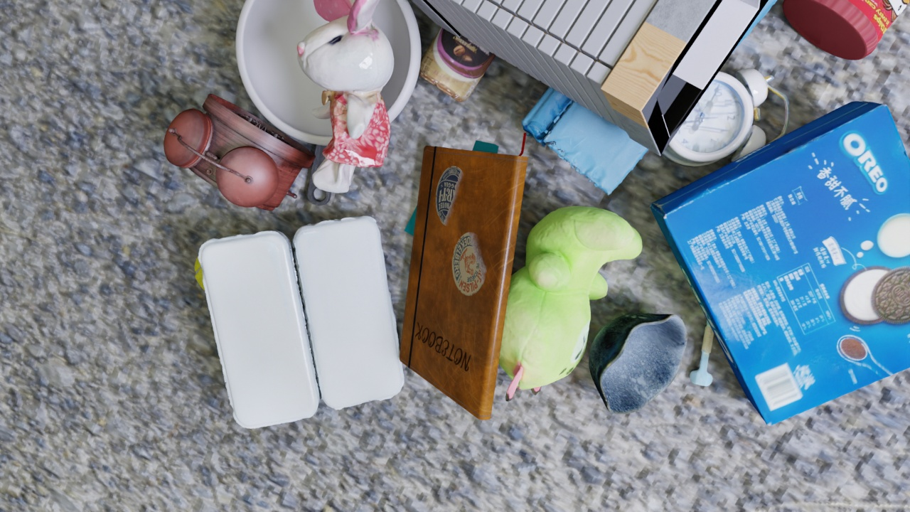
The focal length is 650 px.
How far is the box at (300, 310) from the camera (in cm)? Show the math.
Endpoints: (269, 231), (303, 419)
Physical size ≈ 20.2 cm
Size in pixels = √((303 − 269)² + (419 − 231)²) = 191 px
Distance = focal length × physical size / size in pixels = 650 × 20.2 / 191 = 68.7 cm
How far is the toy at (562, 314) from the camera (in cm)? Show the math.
Endpoints: (611, 211), (506, 399)
Physical size ≈ 20.3 cm
Size in pixels = √((611 − 506)² + (399 − 211)²) = 215 px
Distance = focal length × physical size / size in pixels = 650 × 20.3 / 215 = 61.4 cm
